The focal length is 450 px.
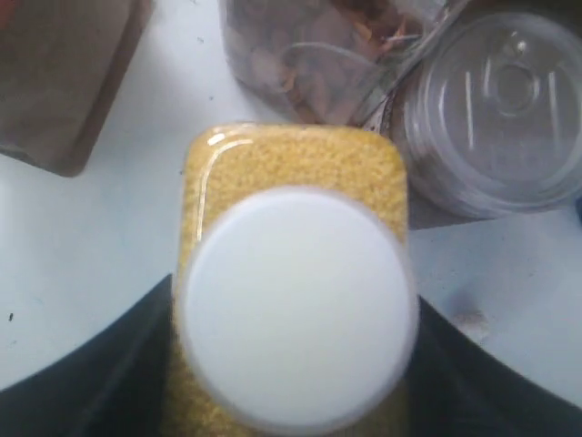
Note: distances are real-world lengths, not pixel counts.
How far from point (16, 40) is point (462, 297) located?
0.258 metres

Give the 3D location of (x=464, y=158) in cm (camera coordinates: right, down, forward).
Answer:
(6.0, -1.4, 15.7)

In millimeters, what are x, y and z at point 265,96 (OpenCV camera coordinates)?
(-15, -63, 273)

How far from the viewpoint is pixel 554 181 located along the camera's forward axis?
0.155 meters

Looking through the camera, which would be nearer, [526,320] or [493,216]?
[493,216]

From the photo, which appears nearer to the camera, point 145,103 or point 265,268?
point 265,268

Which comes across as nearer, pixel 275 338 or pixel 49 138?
pixel 275 338

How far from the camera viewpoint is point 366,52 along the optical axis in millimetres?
176

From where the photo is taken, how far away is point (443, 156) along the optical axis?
15.7 centimetres

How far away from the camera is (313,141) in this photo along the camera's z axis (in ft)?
0.349

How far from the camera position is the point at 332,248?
0.265ft

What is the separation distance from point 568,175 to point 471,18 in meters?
0.064

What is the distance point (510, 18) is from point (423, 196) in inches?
2.77

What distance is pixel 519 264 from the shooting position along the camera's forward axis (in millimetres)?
275

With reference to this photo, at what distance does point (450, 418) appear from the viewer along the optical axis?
7.9 centimetres

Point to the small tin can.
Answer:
(496, 108)

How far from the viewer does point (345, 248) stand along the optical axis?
0.081 m
